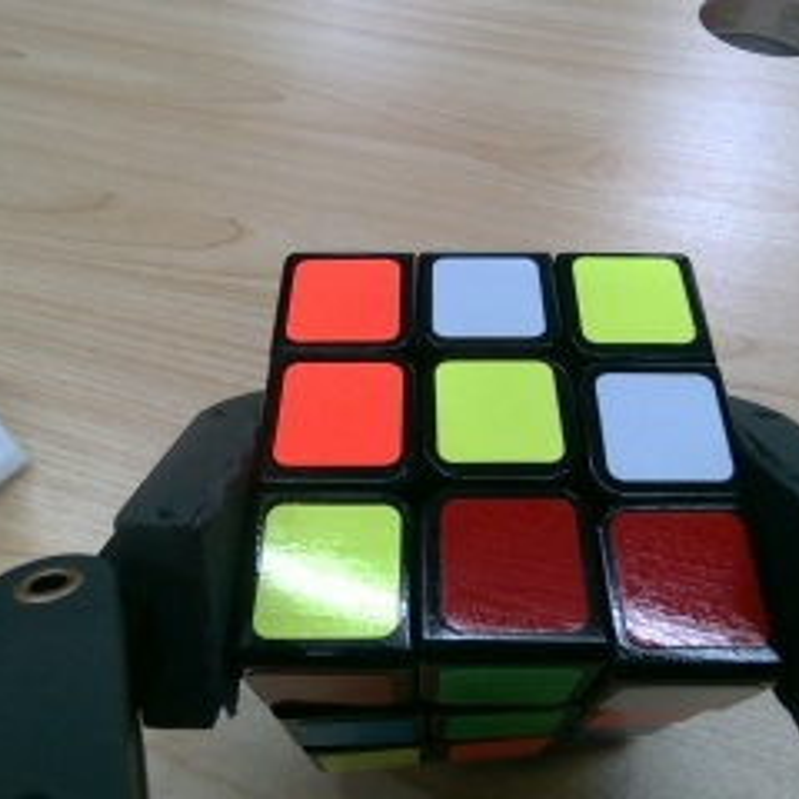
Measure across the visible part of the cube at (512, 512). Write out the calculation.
Real size ≈ 5.3 cm
Opposite edges: (254, 512), (744, 512)
Apparent size = 744 - 254 = 490 px
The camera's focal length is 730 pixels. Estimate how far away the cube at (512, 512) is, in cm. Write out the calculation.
Depth = focal length · real size / apparent size = 730 · 5.3 / 490 = 7.9 cm
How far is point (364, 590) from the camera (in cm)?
7.1
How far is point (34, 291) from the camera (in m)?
0.185
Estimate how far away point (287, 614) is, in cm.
7.0
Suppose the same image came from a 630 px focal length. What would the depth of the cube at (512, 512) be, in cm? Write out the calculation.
Depth = focal length · real size / apparent size = 630 · 5.3 / 490 = 6.8 cm
